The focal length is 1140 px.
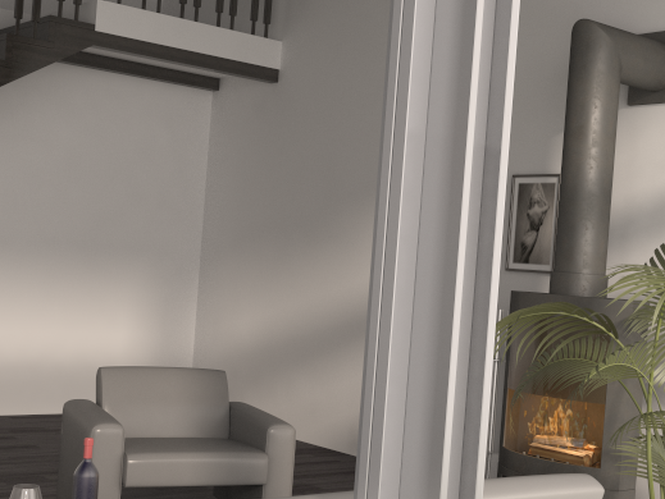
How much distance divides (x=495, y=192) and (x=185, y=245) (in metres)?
7.43

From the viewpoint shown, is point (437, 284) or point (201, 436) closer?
point (437, 284)

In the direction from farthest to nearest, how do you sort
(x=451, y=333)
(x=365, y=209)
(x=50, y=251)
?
(x=50, y=251)
(x=365, y=209)
(x=451, y=333)

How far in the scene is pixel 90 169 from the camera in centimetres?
912

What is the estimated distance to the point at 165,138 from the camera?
31.1 feet

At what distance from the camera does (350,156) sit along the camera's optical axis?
26.6ft

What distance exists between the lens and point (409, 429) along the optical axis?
93.4 inches

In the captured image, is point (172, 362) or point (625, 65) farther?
point (172, 362)

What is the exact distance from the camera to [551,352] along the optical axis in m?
5.10

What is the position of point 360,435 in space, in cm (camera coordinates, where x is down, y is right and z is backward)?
(41, 6, -250)

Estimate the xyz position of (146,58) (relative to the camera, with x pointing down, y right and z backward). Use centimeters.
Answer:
(-137, -131, -837)

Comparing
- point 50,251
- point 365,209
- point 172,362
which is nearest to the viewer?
point 365,209

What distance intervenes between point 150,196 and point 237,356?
4.90 feet

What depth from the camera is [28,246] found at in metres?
8.86

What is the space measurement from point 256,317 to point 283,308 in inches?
14.7

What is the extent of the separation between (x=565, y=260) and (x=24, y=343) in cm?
485

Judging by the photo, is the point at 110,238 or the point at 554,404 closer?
the point at 554,404

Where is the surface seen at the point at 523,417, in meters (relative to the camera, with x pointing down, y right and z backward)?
(0.90, 1.01, -5.95)

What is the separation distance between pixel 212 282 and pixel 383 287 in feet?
23.7

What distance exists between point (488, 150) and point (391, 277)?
1.11 ft

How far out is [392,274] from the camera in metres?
2.37

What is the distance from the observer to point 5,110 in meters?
8.72

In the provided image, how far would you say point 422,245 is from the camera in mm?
2382
